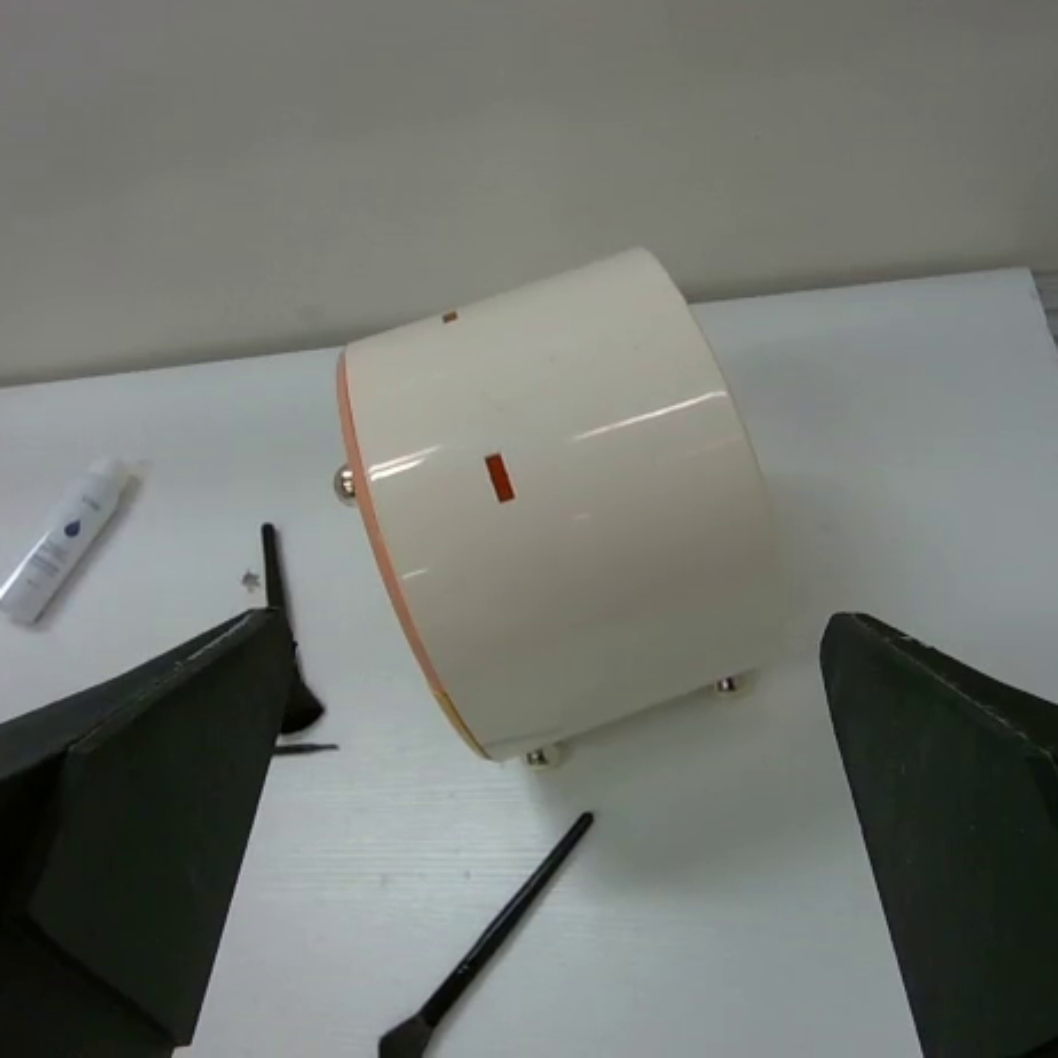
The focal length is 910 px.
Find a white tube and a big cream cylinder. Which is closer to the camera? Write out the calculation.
White tube: pixel (88, 502), depth ≈ 75.7 cm
Big cream cylinder: pixel (562, 495), depth ≈ 38.5 cm
Depths: 38.5 < 75.7
Closer: big cream cylinder
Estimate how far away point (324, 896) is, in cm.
54.3
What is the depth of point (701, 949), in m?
0.478
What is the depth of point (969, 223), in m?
0.696
